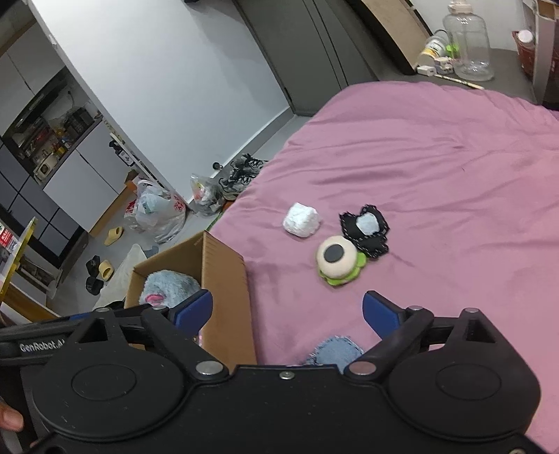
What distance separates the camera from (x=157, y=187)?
4.291 feet

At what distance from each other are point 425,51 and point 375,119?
40.3cm

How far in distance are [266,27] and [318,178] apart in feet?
4.18

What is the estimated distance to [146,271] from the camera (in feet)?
1.12

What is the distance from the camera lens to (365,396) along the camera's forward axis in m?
0.05

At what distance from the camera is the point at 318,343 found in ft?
0.84

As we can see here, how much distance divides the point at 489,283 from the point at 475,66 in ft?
1.86

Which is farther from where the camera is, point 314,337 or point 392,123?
point 392,123

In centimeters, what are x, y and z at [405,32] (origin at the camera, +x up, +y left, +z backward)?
(60.9, -36.5, -57.2)

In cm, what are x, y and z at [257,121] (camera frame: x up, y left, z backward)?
(65.4, 17.9, -148.3)

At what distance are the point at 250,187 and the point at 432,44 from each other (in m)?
0.70

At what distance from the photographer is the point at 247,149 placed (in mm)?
1491

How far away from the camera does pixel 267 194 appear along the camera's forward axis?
0.44m

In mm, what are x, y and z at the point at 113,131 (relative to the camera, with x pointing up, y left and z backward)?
(562, 994, -1177)

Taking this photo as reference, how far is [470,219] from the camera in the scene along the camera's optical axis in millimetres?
251

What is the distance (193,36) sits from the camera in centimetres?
100.8

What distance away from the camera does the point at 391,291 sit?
0.837 ft

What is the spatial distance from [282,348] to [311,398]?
244 millimetres

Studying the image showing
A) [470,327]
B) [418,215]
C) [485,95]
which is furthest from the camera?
[485,95]

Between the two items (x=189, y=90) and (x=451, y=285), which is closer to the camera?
(x=451, y=285)

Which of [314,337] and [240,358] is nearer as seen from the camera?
[240,358]

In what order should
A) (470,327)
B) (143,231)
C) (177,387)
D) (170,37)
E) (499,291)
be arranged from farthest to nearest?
(143,231) → (170,37) → (499,291) → (470,327) → (177,387)

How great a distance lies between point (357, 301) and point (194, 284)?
22.2 centimetres
